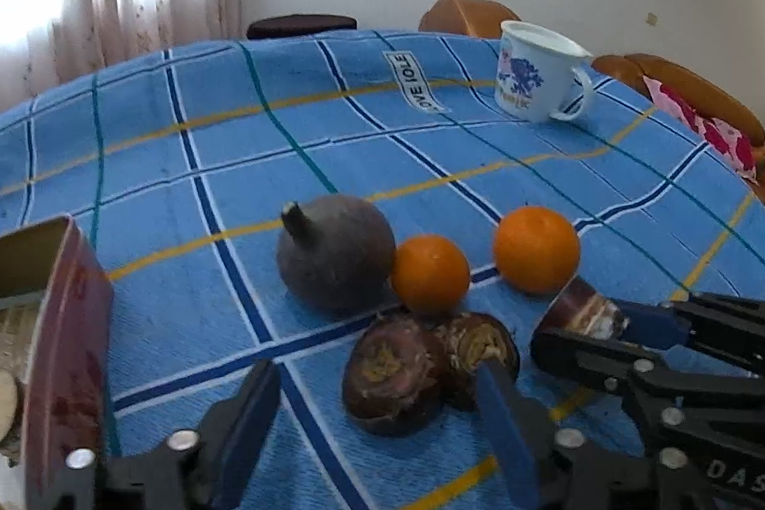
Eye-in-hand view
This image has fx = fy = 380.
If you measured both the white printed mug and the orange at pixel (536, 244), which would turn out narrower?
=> The orange.
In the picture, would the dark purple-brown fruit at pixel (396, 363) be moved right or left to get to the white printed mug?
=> Right.
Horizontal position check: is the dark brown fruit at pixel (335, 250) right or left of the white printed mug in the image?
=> Left.
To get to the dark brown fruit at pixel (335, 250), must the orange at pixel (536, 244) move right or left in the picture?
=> Left.
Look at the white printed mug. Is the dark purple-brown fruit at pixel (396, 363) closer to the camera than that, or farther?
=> Closer.
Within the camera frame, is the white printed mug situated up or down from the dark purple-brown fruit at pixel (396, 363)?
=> Up.
